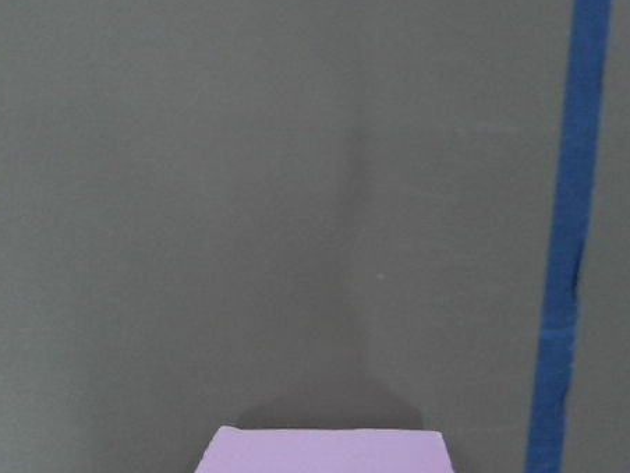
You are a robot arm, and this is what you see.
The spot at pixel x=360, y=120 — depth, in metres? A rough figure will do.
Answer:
Estimated at 0.18 m.
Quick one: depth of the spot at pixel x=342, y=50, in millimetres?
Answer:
Maybe 183 mm.
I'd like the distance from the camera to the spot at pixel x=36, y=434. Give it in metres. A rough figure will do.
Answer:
Maybe 0.19 m.
